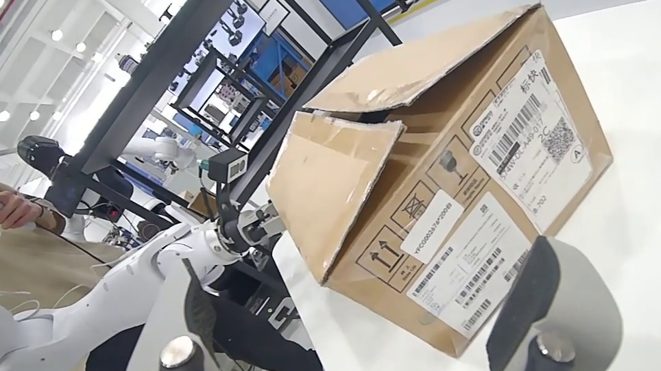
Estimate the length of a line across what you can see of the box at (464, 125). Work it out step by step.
Actual span ≈ 23.2 cm
Edge pixels: (334, 289), (549, 19)
Span in pixels = √((549 − 334)² + (289 − 19)²) = 345 px
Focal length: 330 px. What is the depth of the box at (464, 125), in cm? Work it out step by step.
Distance from the camera = focal length × actual span ÷ span in pixels = 330 × 23.2 ÷ 345 = 22.2 cm
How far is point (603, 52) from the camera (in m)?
0.35
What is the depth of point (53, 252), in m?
0.76
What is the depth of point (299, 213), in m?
0.27
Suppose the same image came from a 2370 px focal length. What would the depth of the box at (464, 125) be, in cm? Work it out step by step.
Distance from the camera = focal length × actual span ÷ span in pixels = 2370 × 23.2 ÷ 345 = 159.4 cm
